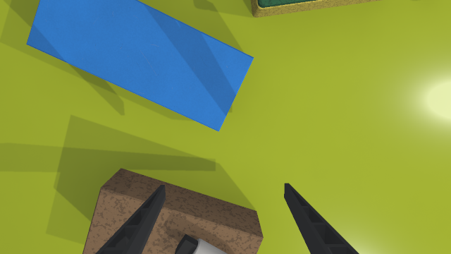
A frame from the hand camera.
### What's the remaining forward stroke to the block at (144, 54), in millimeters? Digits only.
8

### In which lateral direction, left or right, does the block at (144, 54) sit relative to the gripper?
left

